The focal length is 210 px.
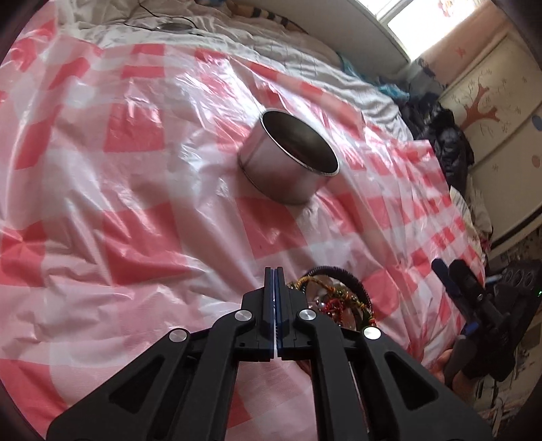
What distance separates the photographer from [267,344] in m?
0.067

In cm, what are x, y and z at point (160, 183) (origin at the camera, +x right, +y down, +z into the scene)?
(-8.5, -3.0, 14.5)

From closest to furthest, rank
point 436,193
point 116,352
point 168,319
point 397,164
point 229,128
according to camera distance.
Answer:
1. point 116,352
2. point 168,319
3. point 229,128
4. point 397,164
5. point 436,193

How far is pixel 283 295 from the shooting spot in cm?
9.3

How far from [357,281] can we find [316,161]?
0.468 feet

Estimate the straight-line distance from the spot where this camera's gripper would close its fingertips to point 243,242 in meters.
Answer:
0.039

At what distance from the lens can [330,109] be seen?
1.350 feet

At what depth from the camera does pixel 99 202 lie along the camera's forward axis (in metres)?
0.112

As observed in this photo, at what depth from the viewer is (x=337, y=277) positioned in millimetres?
179

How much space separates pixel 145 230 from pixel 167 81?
0.592ft

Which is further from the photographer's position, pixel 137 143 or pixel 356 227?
pixel 356 227

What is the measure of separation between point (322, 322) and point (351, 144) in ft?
1.260

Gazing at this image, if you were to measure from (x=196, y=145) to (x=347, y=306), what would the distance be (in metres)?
0.203

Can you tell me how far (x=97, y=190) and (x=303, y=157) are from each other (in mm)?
219

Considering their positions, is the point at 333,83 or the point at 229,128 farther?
the point at 333,83

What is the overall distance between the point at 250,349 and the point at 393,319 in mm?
209

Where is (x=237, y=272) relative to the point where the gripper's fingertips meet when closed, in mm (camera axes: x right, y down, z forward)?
(-22, 2, 15)

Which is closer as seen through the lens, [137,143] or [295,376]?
[295,376]

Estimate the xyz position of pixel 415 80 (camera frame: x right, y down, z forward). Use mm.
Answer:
(925, -892, 847)

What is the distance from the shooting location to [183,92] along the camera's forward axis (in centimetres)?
19.1

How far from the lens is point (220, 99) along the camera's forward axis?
23.2 centimetres

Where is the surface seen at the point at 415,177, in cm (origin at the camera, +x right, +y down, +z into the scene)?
(47.6, -14.2, 54.8)

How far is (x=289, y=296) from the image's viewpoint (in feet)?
0.307

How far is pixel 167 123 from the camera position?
6.62 inches

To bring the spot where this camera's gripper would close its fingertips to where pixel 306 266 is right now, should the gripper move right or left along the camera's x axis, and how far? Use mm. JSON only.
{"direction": "right", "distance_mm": 33}

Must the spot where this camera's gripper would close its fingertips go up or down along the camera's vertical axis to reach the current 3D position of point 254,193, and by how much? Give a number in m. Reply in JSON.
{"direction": "up", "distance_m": 0.060}

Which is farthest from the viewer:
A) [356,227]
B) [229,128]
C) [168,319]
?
[356,227]
